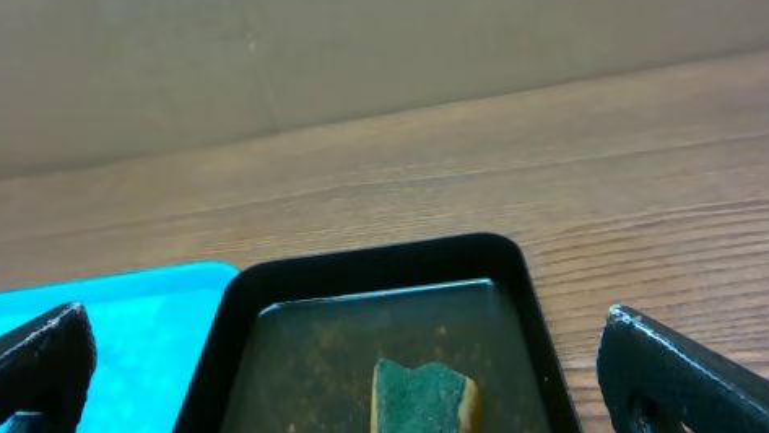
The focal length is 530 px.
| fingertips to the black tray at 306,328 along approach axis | 7.5 inches |
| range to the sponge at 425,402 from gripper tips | 7.2 inches |
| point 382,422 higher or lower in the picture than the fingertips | lower |
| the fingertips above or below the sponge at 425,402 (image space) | above |
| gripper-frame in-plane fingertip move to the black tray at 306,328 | left: 1.0 inches / down: 7.2 inches |
